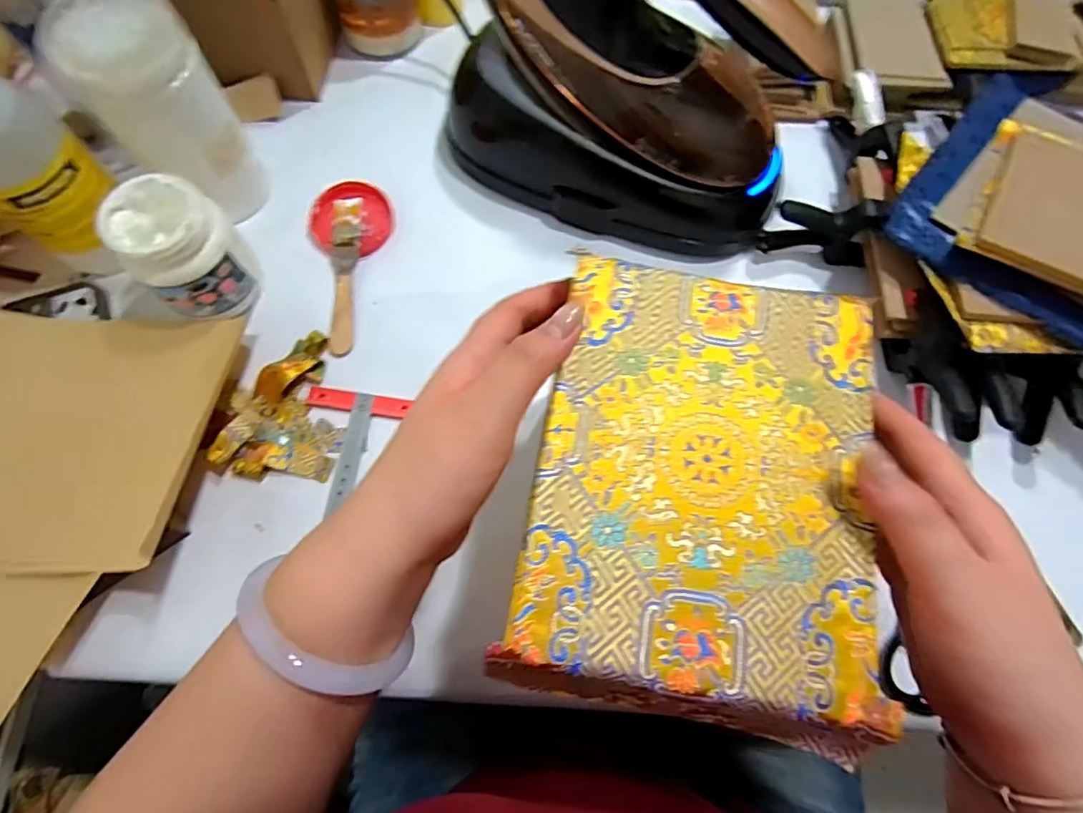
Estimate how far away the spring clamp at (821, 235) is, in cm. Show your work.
Edges: (755, 246), (885, 205)
Real size across the line of sight: about 11.5 cm
Apparent size = sqrt((885 - 755)^2 + (246 - 205)^2) = 136 px
Focal length: about 540 px
Distance from the camera = focal length * real size / apparent size = 540 * 11.5 / 136 = 45.7 cm
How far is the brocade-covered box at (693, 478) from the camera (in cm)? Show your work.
Edges: (793, 291), (693, 720)
Real size across the line of sight: about 20.0 cm
Apparent size = sqrt((793 - 693)^2 + (720 - 291)^2) = 441 px
Distance from the camera = focal length * real size / apparent size = 540 * 20.0 / 441 = 24.5 cm
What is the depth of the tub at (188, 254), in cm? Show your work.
Edges: (118, 185), (245, 311)
Real size across the line of sight: about 13.6 cm
Apparent size = sqrt((245 - 118)^2 + (311 - 185)^2) = 179 px
Distance from the camera = focal length * real size / apparent size = 540 * 13.6 / 179 = 41.0 cm
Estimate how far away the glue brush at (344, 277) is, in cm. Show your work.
Edges: (347, 197), (342, 357)
Real size across the line of sight: about 13.4 cm
Apparent size = sqrt((347 - 342)^2 + (357 - 197)^2) = 160 px
Distance from the camera = focal length * real size / apparent size = 540 * 13.4 / 160 = 45.2 cm
